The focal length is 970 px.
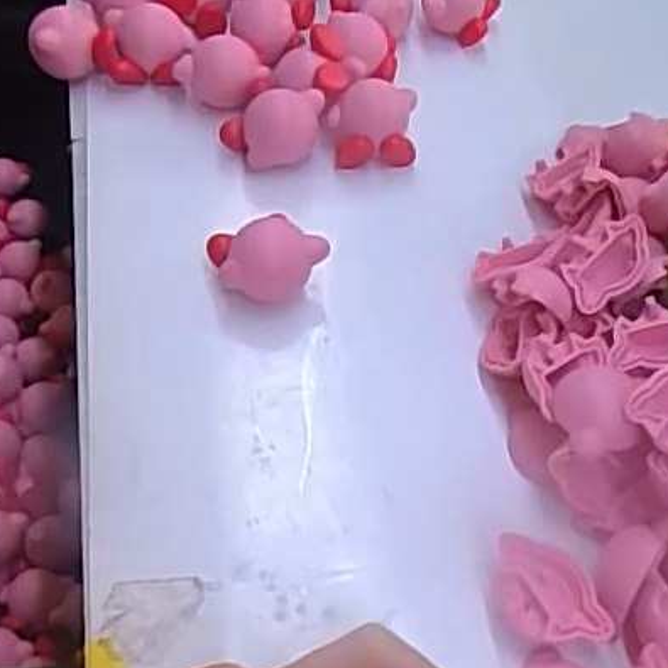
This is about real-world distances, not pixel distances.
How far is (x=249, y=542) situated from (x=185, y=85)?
20.5 cm

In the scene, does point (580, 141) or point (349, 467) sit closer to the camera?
point (349, 467)

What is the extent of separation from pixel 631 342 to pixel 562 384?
35 millimetres

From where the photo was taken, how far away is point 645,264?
0.323 m

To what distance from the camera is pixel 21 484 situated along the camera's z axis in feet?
1.860

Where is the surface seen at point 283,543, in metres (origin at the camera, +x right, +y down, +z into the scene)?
(-0.015, 0.063, 0.294)

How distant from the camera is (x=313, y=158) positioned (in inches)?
15.25

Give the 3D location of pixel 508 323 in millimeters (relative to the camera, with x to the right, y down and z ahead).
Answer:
(61, -4, 338)

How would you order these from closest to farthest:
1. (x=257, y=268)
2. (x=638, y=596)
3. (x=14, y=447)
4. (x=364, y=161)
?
(x=638, y=596)
(x=257, y=268)
(x=364, y=161)
(x=14, y=447)

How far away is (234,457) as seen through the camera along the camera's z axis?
311 mm

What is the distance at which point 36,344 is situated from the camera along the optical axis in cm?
62.2

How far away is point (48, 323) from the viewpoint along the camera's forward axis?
24.91 inches

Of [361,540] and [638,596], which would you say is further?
[361,540]

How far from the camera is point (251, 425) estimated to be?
0.316 m

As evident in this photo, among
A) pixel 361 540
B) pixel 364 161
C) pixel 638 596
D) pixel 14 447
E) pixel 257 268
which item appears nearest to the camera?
pixel 638 596

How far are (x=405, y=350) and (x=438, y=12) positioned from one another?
0.579 ft

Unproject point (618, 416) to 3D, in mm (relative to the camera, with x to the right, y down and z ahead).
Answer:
(82, 24, 279)

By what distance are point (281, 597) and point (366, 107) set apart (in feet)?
0.646

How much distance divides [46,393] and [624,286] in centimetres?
39.0

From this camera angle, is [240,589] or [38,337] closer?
[240,589]

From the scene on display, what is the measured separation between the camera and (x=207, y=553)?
0.950 feet

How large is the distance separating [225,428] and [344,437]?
38 mm

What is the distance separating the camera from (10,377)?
603mm
